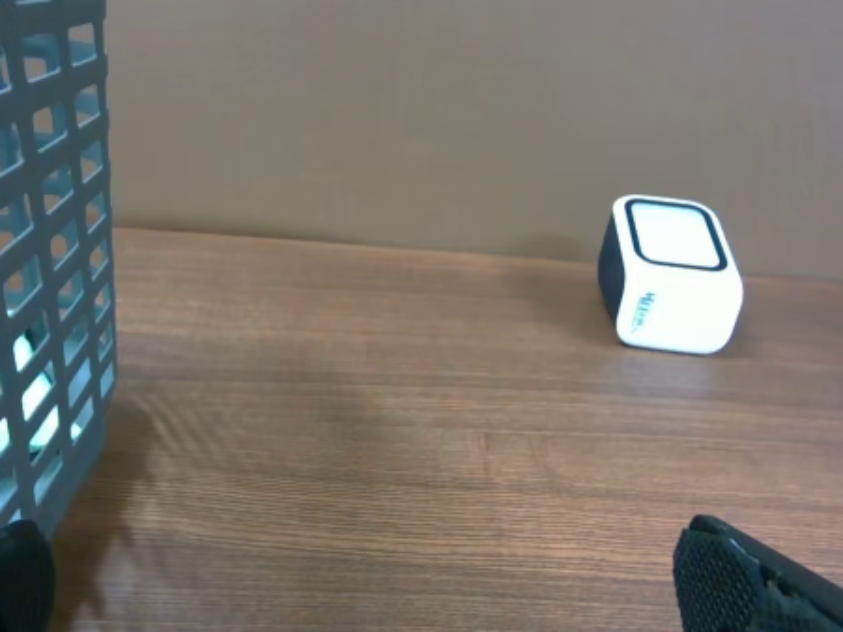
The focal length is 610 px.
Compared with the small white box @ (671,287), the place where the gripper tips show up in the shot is lower.
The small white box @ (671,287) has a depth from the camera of 460 mm.
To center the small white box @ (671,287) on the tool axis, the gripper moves 231 mm to the right and 96 mm down.
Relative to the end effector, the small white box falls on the right.
